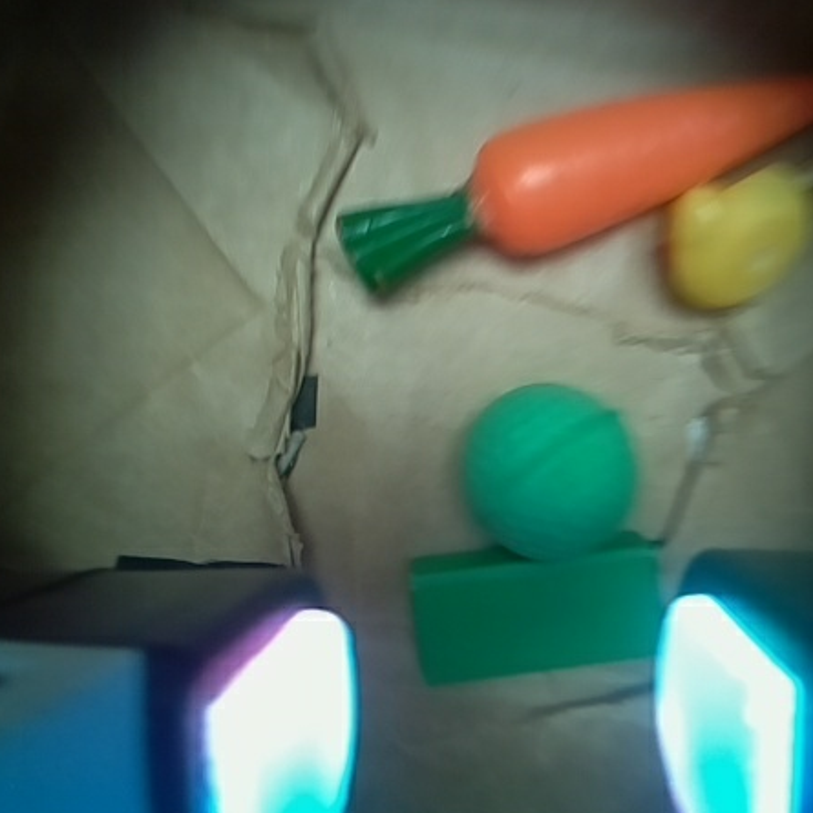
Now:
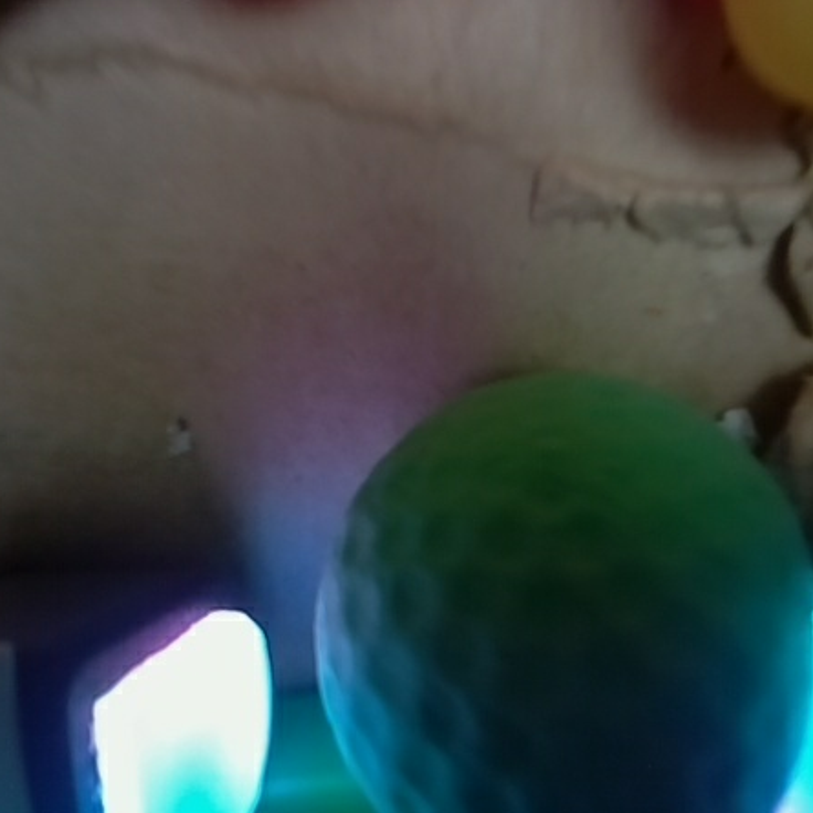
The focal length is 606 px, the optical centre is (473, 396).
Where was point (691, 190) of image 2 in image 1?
[672, 333]
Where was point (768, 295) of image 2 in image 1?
[703, 372]
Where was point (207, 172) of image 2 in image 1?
[503, 325]
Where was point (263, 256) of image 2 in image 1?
[519, 354]
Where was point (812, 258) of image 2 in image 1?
[720, 357]
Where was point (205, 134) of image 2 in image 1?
[503, 312]
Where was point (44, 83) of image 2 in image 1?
[450, 293]
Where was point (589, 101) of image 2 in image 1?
[634, 303]
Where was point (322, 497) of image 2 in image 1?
hidden
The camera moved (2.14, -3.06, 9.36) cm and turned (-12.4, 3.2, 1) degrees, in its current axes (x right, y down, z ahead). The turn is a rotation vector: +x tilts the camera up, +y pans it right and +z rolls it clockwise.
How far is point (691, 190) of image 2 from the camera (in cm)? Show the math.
In image 1: (672, 333)
Lens distortion: small
With the camera's turn undone = (672, 333) rotated by (12.4, -3.2, -1) degrees = (641, 194)
Disparity in x = 641 - 691 = -50 px
Pixels from centre = 641 - 473 = 168 px
Depth = (focal length * move right - pixels from centre * move ahead) / disparity = (606 * 2.14 - 168 * 9.36) / (-50) = (1296.84 - 1572.48) / (-50) = -275.64 / (-50) = 5.5 cm
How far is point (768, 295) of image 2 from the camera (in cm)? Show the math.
In image 1: (703, 372)
Lens distortion: small
With the camera's turn undone = (703, 372) rotated by (12.4, -3.2, -1) degrees = (670, 235)
Disparity in x = 670 - 768 = -98 px
Pixels from centre = 670 - 473 = 197 px
Depth = (focal length * move right - pixels from centre * move ahead) / disparity = (606 * 2.14 - 197 * 9.36) / (-98) = (1296.84 - 1843.92) / (-98) = -547.08 / (-98) = 5.6 cm
